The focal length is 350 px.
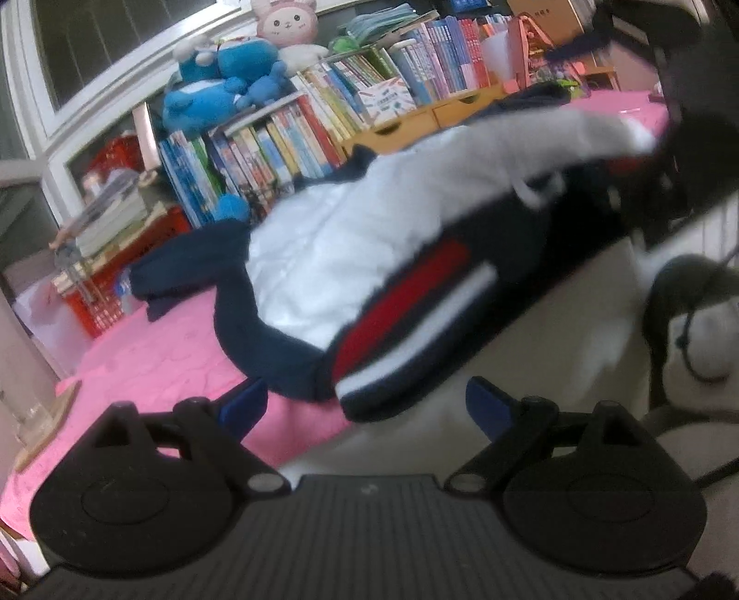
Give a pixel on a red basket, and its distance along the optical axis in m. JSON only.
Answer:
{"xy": [111, 282], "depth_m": 0.606}

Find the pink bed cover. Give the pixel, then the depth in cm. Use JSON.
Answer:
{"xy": [153, 351], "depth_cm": 31.7}

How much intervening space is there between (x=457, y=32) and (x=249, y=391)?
0.981m

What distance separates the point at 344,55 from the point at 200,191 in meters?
0.475

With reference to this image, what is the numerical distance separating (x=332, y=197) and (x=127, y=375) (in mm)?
372

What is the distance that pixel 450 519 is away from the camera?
0.160ft

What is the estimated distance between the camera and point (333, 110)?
72.6 cm

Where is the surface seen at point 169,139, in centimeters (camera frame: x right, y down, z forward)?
(-42.0, -33.6, 57.8)

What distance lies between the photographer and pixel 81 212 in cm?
51.6

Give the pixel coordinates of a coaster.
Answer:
[56,419]

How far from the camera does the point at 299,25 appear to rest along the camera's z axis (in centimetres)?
64.0

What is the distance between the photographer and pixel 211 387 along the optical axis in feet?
0.656

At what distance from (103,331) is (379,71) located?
2.988ft

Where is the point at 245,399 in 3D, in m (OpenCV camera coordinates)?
(-0.042, 0.034, 0.109)

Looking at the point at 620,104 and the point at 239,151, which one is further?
the point at 239,151

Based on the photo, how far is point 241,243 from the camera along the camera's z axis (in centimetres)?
44.1

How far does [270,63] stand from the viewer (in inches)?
24.52

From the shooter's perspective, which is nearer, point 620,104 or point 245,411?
point 245,411

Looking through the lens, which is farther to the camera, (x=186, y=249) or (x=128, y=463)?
(x=186, y=249)

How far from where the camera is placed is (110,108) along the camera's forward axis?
637 mm
